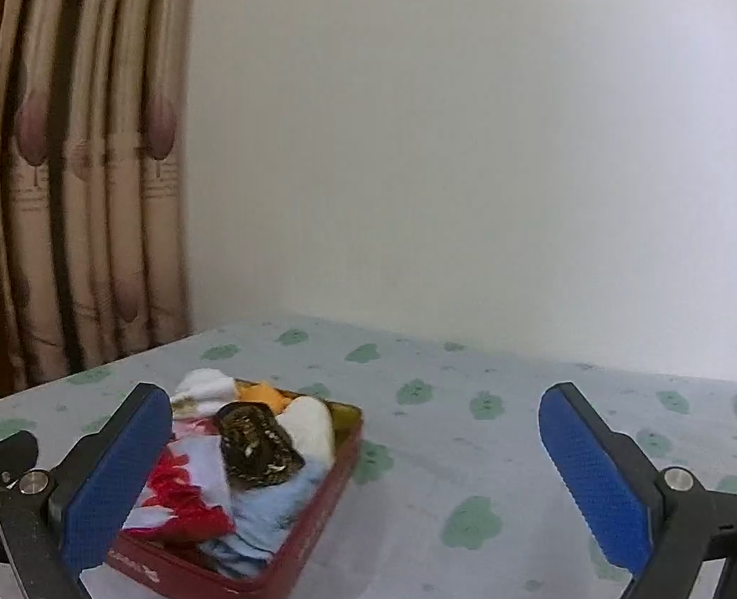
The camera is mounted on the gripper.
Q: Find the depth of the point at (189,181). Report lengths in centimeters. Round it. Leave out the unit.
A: 88
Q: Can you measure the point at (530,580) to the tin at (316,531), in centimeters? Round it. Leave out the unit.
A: 16
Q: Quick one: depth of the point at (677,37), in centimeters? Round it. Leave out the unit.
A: 43
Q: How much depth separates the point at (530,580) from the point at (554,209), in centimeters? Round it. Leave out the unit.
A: 33
